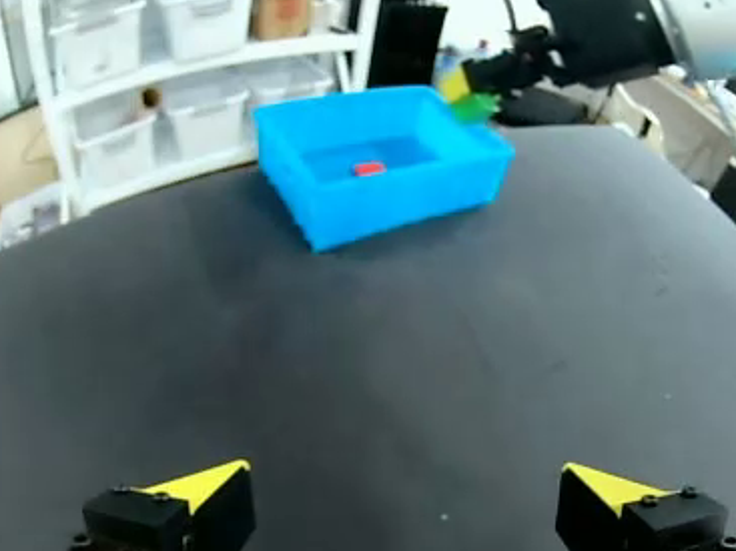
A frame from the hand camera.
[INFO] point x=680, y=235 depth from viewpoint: 50.4 cm
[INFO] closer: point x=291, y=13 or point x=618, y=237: point x=618, y=237
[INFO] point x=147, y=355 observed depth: 28.6 cm
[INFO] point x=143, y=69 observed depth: 106.3 cm
